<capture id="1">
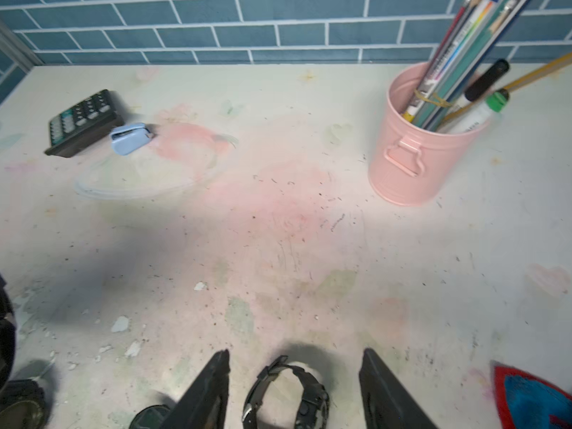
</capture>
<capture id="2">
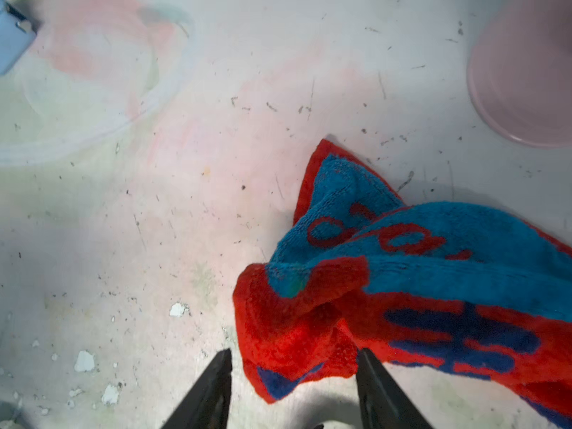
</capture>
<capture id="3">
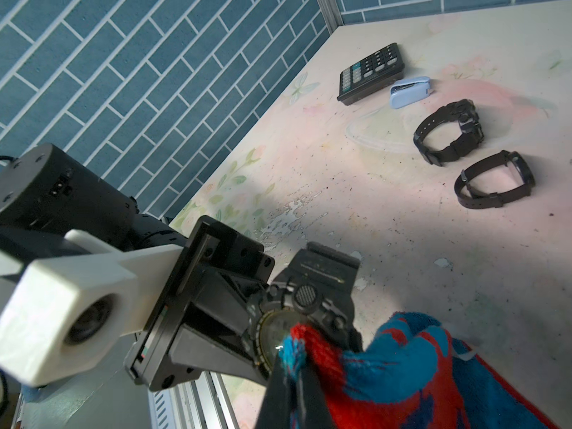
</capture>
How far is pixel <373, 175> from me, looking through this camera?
Approx. 14.8 inches.
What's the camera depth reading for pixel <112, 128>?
Approx. 22.1 inches.
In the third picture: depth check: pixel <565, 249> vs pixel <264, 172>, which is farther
Pixel <264, 172>.
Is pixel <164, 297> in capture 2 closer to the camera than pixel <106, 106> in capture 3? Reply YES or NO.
YES.
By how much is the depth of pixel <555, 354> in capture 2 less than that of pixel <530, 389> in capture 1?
4.2 inches.
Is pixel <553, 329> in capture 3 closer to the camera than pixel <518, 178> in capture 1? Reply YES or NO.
YES.
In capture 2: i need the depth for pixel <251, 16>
Approx. 7.6 inches.
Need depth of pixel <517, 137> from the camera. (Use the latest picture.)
Approx. 11.5 inches.
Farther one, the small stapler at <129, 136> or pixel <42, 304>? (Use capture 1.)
The small stapler at <129, 136>.
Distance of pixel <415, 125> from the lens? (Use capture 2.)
Approx. 6.6 inches.
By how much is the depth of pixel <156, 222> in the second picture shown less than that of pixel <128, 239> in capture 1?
5.6 inches.
